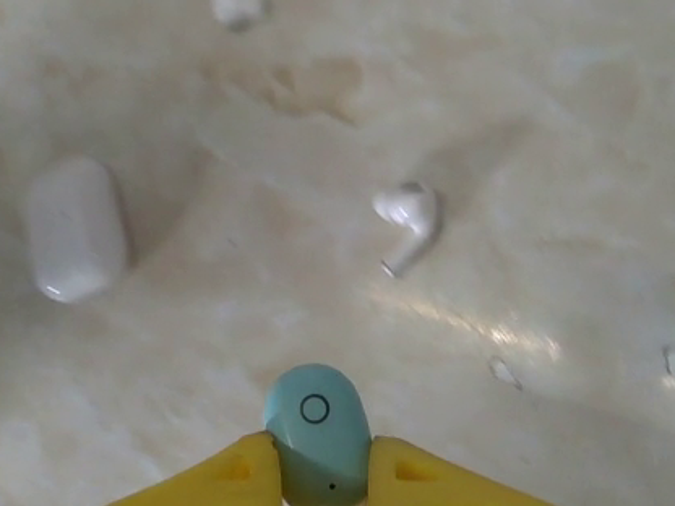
Q1. Which is narrower when measured in real life, the white pebble-shaped case near [77, 229] or the small light blue plastic earbud near [317, 427]?
A1. The small light blue plastic earbud

Q2. Someone wants to drag the white pebble-shaped case near [77, 229] to the white stemmed earbud near [406, 219]. Do they drag it right or left in the picture?
A2. Right

Q3. Depth check: is the small light blue plastic earbud near [317, 427] closer to or farther from the camera than the white pebble-shaped case near [77, 229] is? Answer closer or farther.
A3. Closer

Q4. i need to know: does the white stemmed earbud near [406, 219] go farther from the camera or closer to the camera when it's moved to the small light blue plastic earbud near [317, 427]?
A4. Closer

Q5. Left or right: which way does the white pebble-shaped case near [77, 229] travel to reach the small light blue plastic earbud near [317, 427] in this shot?
A5. Right

Q6. On screen, must the white pebble-shaped case near [77, 229] move down or up to reach the small light blue plastic earbud near [317, 427]?
A6. Down

Q7. When the small light blue plastic earbud near [317, 427] is moved to the white stemmed earbud near [406, 219], is the motion up or down in the image?
A7. Up

